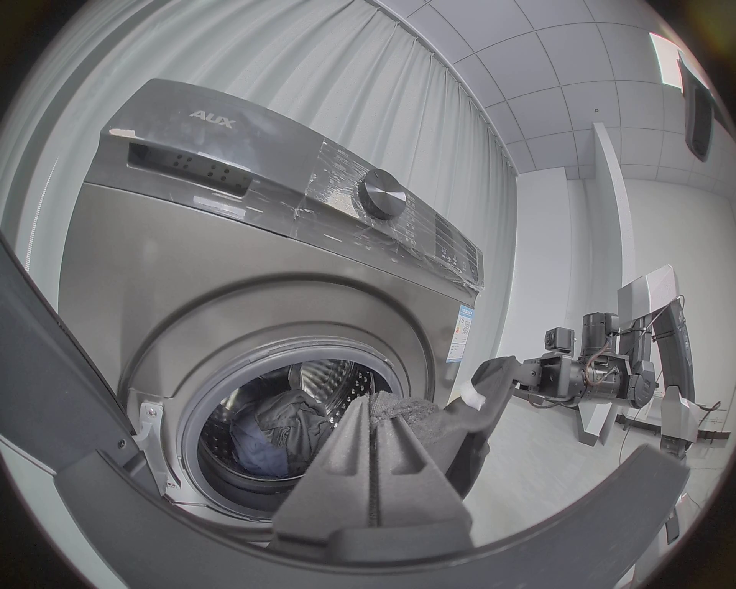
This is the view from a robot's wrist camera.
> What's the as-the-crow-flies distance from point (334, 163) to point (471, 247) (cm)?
Roughly 29.2 cm.
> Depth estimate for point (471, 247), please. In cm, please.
Roughly 35.1 cm.
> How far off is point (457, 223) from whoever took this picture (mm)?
Roughly 1274 mm.
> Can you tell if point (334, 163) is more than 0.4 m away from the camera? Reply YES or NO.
NO.
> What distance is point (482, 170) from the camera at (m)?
Roughly 1.506 m.
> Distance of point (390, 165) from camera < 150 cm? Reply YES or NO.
YES.
